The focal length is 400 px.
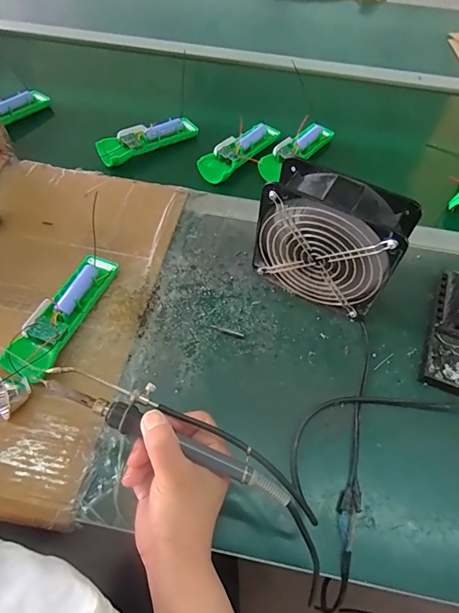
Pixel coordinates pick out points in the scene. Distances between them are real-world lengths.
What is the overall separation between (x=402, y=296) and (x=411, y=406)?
146 millimetres

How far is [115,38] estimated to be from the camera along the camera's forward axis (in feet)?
2.68

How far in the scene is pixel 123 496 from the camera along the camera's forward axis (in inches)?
14.81

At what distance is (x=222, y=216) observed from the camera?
57.0cm

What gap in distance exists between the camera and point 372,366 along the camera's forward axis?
1.483 ft

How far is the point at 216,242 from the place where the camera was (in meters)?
0.55

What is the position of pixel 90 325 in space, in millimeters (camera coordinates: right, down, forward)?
(-157, 21, 455)

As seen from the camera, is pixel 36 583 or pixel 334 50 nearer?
pixel 36 583

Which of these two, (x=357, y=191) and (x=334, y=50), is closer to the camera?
(x=357, y=191)

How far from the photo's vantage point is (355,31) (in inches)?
38.39

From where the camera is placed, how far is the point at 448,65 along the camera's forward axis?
999 mm

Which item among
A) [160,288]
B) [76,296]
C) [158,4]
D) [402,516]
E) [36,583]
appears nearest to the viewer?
[36,583]

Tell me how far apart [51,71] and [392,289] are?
83.8 centimetres

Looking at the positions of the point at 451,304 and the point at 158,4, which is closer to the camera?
the point at 451,304

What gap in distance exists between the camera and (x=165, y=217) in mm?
552

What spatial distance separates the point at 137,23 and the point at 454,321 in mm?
1005

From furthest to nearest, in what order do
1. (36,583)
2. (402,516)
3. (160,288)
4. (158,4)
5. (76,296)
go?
(158,4) → (160,288) → (76,296) → (402,516) → (36,583)

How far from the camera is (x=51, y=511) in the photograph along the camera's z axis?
14.07 inches

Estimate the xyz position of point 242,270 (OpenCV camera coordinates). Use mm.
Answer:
(17, -47, 522)

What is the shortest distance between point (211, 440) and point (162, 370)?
140mm

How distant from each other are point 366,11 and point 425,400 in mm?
954

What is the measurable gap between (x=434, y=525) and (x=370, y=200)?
0.31 meters

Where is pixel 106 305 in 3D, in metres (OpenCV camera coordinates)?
(-0.145, -0.001, 0.473)
